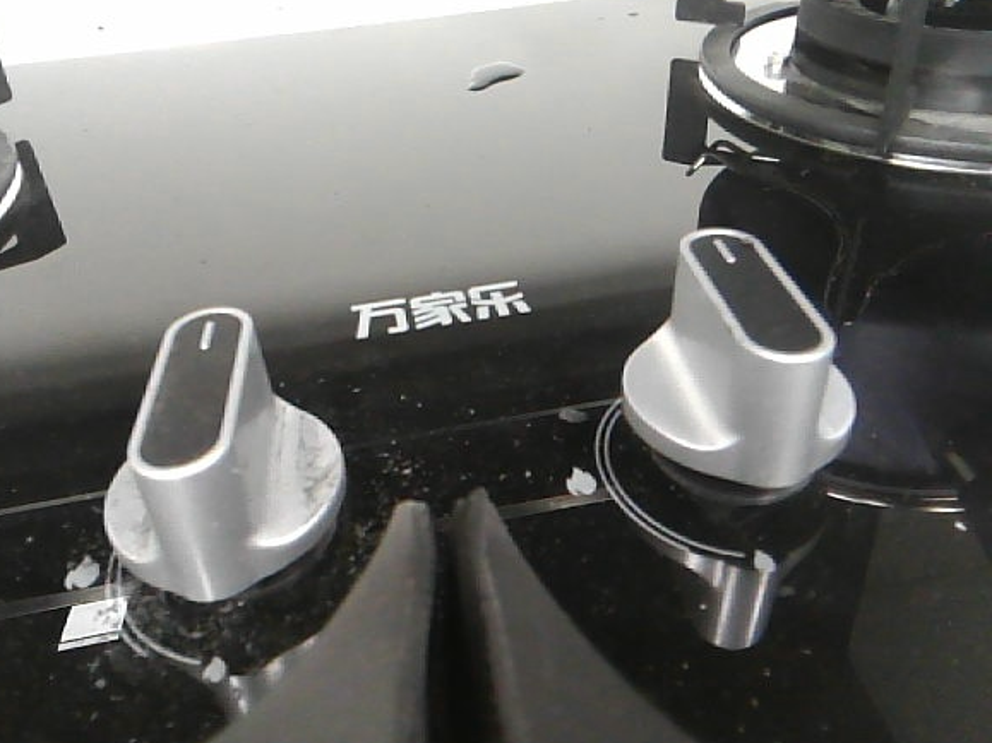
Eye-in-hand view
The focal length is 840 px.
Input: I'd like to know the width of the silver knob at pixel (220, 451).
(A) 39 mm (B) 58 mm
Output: (A) 39 mm
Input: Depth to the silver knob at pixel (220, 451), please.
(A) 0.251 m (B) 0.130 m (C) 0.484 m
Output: (B) 0.130 m
